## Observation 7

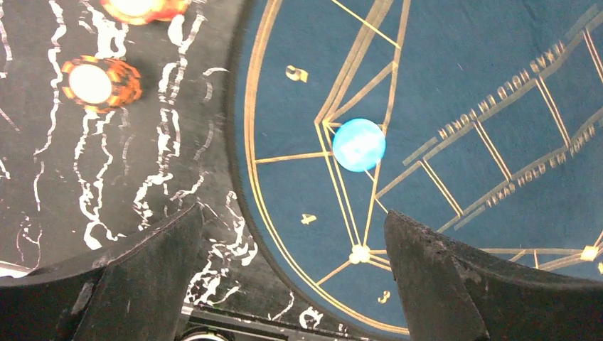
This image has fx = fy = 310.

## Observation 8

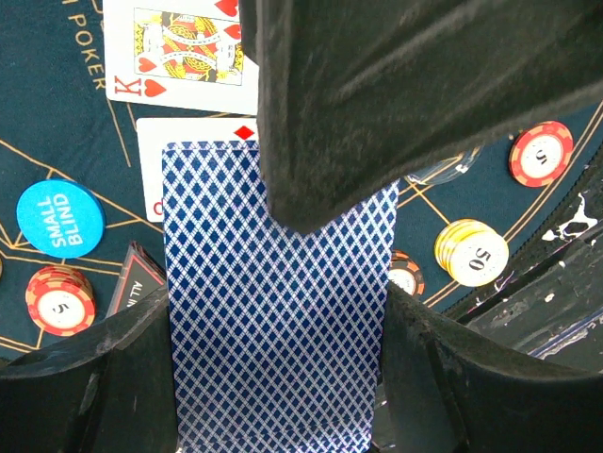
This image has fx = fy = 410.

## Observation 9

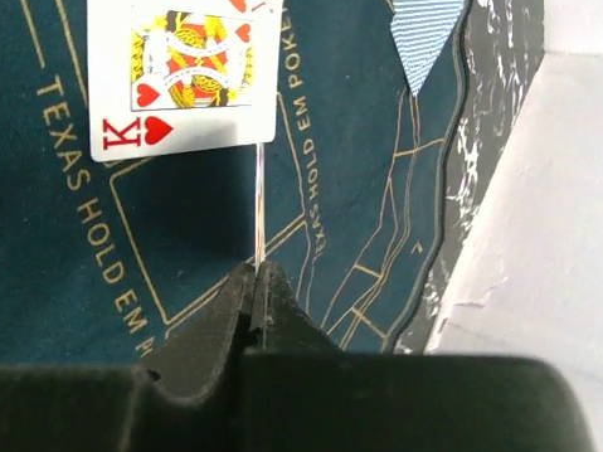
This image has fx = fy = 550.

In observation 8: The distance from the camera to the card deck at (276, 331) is 11.5 centimeters.
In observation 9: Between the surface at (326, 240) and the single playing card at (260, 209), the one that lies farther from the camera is the surface at (326, 240).
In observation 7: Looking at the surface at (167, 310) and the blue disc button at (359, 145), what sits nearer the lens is the surface at (167, 310).
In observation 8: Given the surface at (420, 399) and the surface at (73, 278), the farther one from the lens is the surface at (73, 278).
